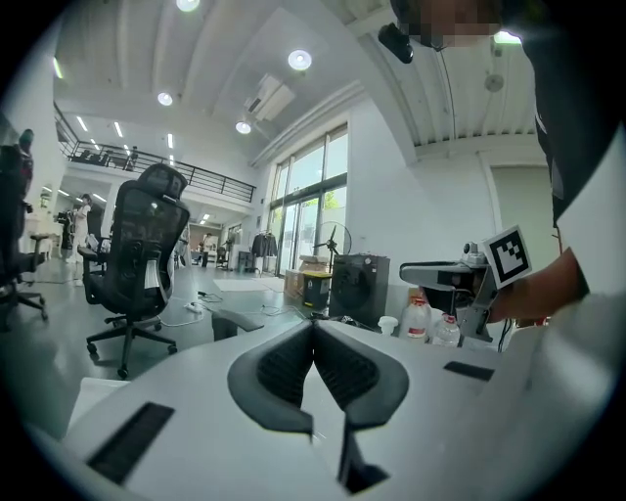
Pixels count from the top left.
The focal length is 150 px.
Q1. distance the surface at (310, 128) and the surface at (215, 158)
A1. 4.088 meters

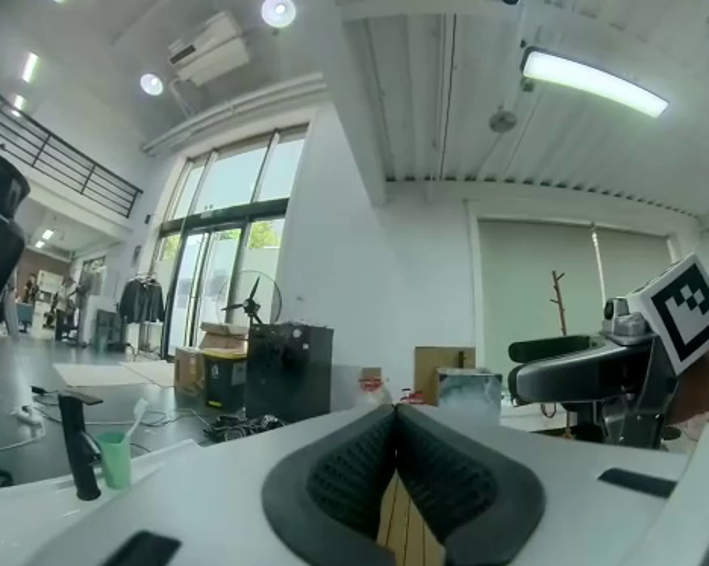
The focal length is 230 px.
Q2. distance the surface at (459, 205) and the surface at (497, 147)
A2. 0.837 meters

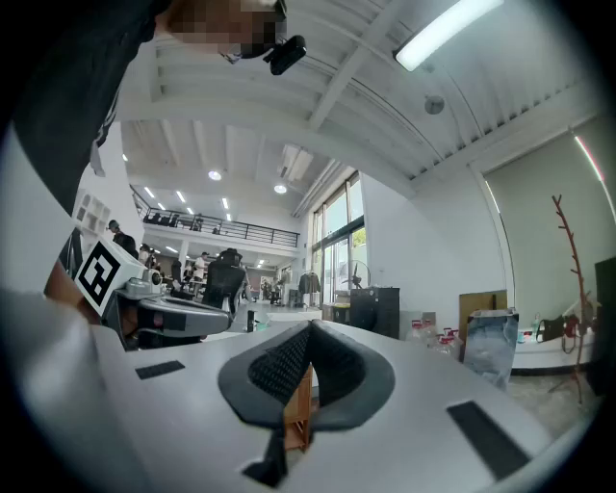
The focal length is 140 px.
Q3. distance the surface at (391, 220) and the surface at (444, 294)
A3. 1.736 meters

